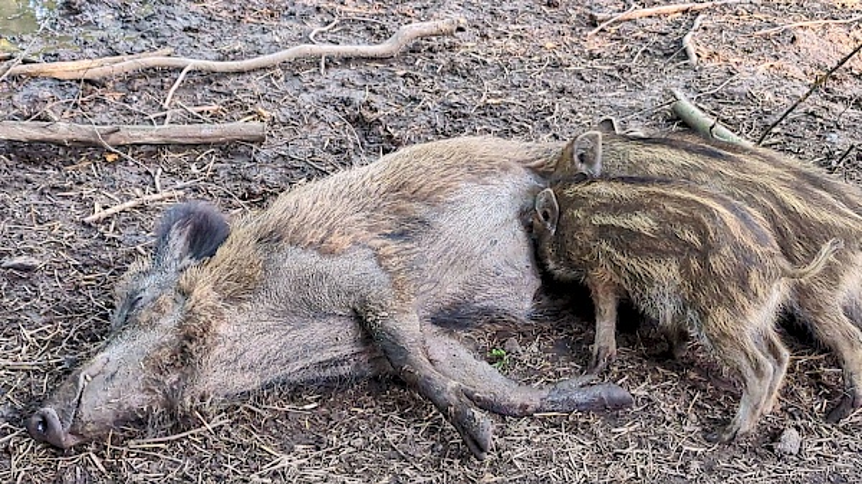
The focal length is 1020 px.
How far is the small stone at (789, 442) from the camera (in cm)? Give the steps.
Edges: (774, 443), (801, 443)
Actual size ≈ 9.2 cm
Size in the image = 801 − 774 = 27 px
Distance from the camera = focal length × actual size ÷ size in the image = 1020 × 9.2 ÷ 27 = 347.6 cm
